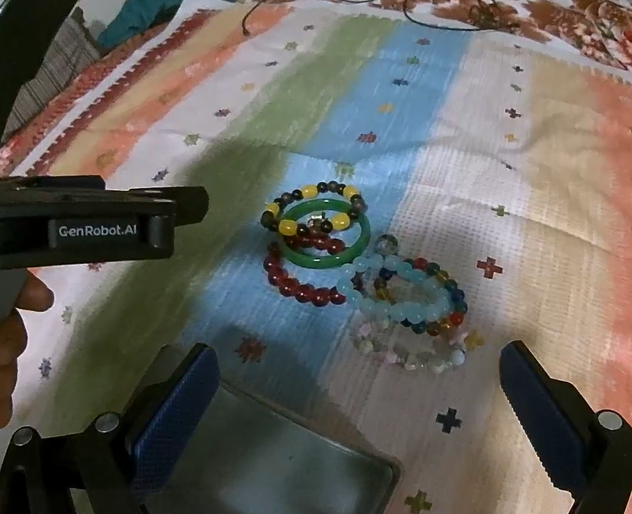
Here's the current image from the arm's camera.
* **pixel (598,252) depth value:** 22.8 cm
* **estimated 3D distance, pixel (339,104) to pixel (598,252):** 30.9 cm
* **line length pixel (413,252) to pixel (400,263):** 1.7 cm
* **more remote of pixel (339,104) and pixel (263,420):** Pixel (339,104)
* **pixel (413,252) vs pixel (548,73) closest:** Pixel (413,252)
